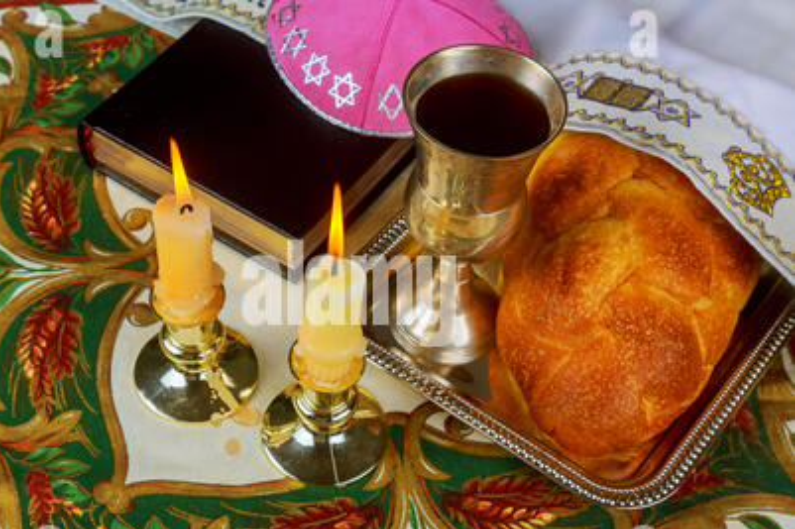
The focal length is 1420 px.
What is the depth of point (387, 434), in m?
0.792
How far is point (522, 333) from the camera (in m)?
0.765
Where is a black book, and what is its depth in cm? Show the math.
Location: (246, 147)
Opposite edges: (112, 96), (397, 211)
Size in the image = √((397 - 112)² + (211 - 96)²) = 307 px
True size ≈ 18.2 cm
Distance = focal length · true size / size in the image = 1420 · 18.2 / 307 = 84.2 cm
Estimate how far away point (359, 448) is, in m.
0.782
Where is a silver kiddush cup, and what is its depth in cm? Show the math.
Location: (464, 211)
Opposite edges: (437, 361), (492, 48)
Size in the image = √((492 - 437)² + (361 - 48)²) = 318 px
True size ≈ 16.3 cm
Distance = focal length · true size / size in the image = 1420 · 16.3 / 318 = 72.8 cm
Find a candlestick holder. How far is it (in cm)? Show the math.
Location: (197, 369)
Opposite edges: (135, 385), (254, 353)
Size in the image = √((254 - 135)² + (385 - 353)²) = 123 px
True size ≈ 6.9 cm
Distance = focal length · true size / size in the image = 1420 · 6.9 / 123 = 79.7 cm
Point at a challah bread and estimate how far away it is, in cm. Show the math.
Location: (615, 296)
Opposite edges: (599, 458), (631, 149)
Size in the image = √((631 - 599)² + (458 - 149)²) = 311 px
True size ≈ 16.6 cm
Distance = focal length · true size / size in the image = 1420 · 16.6 / 311 = 75.8 cm
